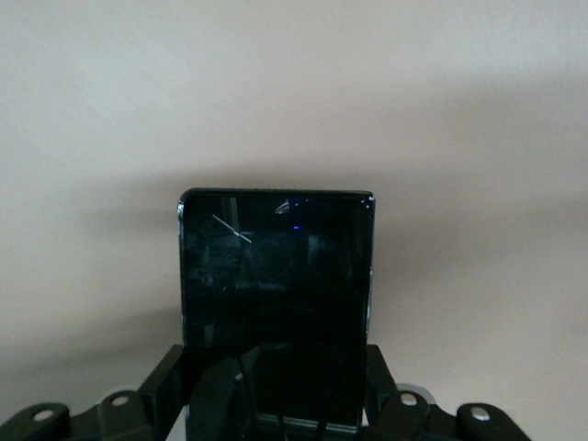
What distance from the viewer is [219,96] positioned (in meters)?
0.19

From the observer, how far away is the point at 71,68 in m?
0.17

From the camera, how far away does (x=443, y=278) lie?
0.25 m

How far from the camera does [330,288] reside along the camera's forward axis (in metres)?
0.14

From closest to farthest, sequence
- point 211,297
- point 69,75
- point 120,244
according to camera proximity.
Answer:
point 211,297 < point 69,75 < point 120,244

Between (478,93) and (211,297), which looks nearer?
(211,297)

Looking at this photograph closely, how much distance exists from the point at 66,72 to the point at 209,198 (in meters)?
0.11

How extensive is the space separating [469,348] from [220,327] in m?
0.21

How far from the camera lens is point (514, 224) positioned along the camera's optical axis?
25.5cm

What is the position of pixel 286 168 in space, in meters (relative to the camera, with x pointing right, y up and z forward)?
(-0.006, 0.032, 0.203)

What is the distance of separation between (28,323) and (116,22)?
0.539 feet

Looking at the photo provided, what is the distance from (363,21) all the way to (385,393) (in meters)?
0.19

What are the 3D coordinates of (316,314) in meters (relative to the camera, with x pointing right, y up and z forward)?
(0.008, -0.035, 0.137)

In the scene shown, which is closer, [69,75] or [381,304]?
[69,75]

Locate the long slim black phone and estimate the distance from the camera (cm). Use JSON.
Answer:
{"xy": [277, 304], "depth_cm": 13.8}

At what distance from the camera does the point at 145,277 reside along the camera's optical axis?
0.665 feet

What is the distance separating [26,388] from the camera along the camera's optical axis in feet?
0.66

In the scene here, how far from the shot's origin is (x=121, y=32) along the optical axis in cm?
16.9
